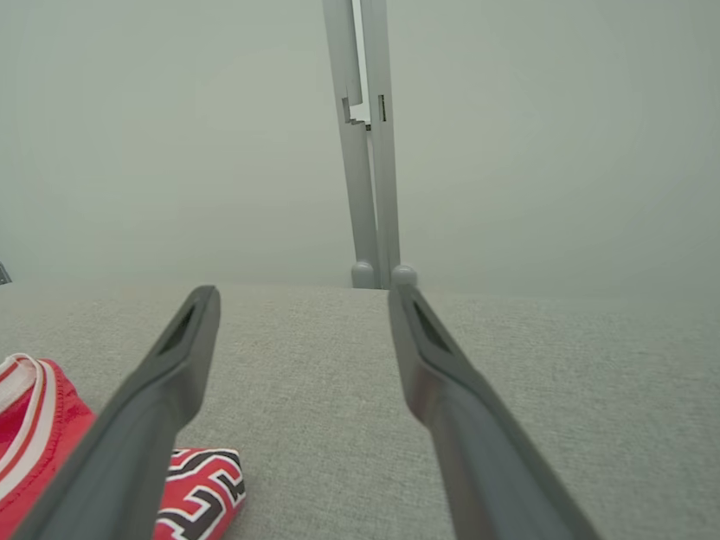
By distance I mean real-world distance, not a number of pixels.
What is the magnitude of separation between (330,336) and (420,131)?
362 millimetres

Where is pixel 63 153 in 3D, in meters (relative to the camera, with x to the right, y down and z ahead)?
(-0.589, -0.234, 0.764)

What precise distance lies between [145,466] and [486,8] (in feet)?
1.905

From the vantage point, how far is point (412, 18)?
20.74 inches

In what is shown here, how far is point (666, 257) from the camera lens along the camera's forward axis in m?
0.598

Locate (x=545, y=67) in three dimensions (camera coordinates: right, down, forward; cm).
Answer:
(21.2, -23.3, 52.2)

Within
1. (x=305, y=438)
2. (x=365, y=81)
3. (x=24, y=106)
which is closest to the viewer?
(x=305, y=438)

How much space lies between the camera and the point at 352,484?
225 millimetres

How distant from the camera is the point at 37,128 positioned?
0.750m

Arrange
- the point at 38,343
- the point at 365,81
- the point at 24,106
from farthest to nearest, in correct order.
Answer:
the point at 24,106 > the point at 365,81 > the point at 38,343

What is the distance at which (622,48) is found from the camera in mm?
498

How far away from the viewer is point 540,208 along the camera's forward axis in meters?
0.605

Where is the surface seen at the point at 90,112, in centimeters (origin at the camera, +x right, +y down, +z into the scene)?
(-49.0, -28.9, 70.6)

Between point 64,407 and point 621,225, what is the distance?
636 millimetres

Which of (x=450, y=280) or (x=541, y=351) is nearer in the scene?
(x=541, y=351)

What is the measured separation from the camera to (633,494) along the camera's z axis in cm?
21.7

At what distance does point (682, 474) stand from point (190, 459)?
23.8 cm

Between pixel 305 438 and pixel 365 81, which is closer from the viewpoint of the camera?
pixel 305 438

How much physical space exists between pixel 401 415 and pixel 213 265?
25.18 inches

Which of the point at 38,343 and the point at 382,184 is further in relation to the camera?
the point at 382,184

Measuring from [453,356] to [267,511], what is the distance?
177 mm

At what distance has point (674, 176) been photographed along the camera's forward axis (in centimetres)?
55.0

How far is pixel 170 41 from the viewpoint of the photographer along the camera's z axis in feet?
2.007
